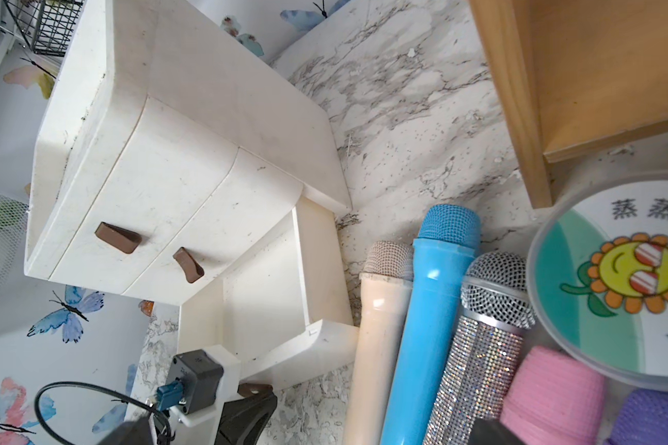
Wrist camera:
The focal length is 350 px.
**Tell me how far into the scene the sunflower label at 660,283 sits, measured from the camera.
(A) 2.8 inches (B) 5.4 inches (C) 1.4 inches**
(B) 5.4 inches

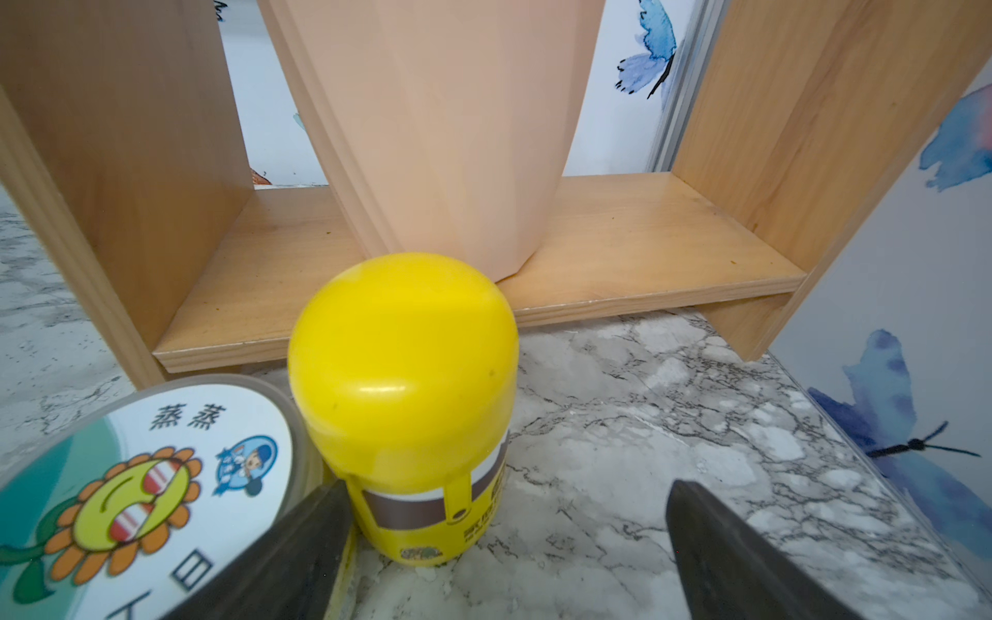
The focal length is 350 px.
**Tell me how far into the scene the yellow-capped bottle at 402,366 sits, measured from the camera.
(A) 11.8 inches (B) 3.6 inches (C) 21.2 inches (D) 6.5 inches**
(B) 3.6 inches

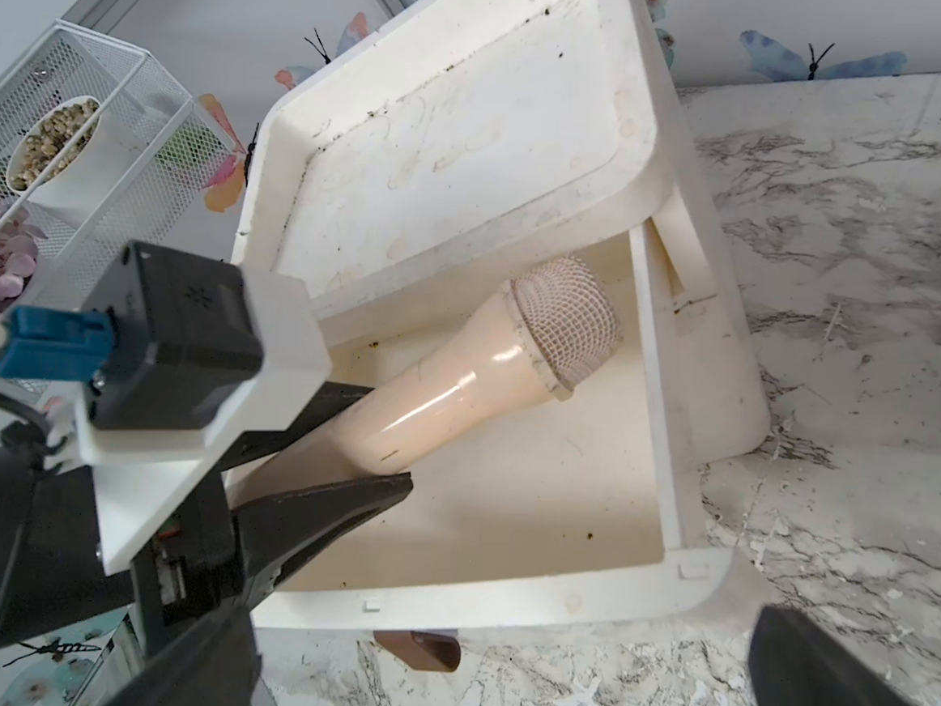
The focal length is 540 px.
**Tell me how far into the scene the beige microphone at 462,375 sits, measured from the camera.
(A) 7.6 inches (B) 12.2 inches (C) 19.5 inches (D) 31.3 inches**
(A) 7.6 inches

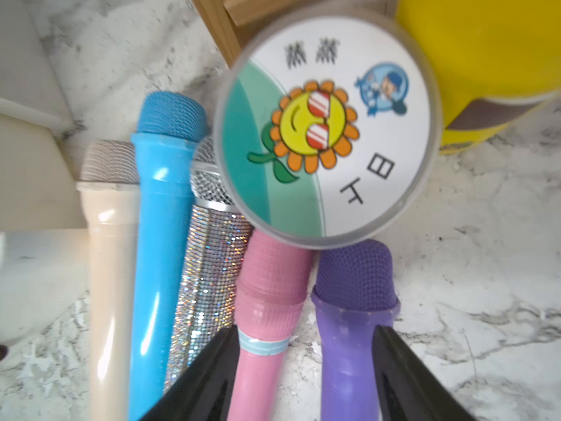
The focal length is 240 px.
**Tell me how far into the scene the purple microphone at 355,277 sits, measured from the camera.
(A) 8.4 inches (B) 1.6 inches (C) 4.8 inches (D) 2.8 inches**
(C) 4.8 inches

